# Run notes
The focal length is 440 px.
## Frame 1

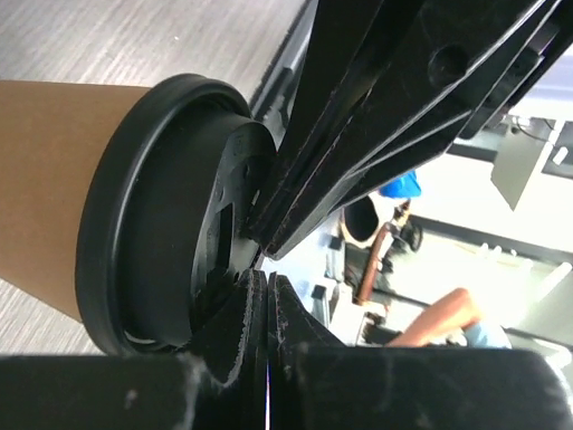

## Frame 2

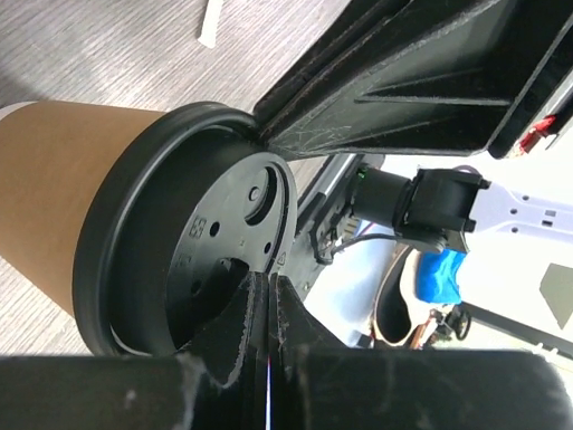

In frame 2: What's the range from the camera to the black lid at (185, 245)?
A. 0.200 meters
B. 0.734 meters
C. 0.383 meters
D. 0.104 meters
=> D.
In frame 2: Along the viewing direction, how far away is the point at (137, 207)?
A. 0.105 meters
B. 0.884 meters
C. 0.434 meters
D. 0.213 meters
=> A.
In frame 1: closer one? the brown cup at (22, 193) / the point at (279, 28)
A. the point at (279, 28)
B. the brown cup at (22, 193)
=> B.
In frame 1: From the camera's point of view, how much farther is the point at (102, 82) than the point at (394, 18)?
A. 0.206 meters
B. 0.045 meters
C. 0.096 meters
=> C.
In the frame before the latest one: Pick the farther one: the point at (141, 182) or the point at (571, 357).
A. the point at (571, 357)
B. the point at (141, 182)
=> A.
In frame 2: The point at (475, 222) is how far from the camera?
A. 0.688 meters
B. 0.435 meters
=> B.
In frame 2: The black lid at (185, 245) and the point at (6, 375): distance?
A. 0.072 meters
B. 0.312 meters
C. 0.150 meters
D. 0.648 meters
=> A.
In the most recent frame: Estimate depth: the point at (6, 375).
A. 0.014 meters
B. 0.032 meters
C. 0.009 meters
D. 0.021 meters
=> B.
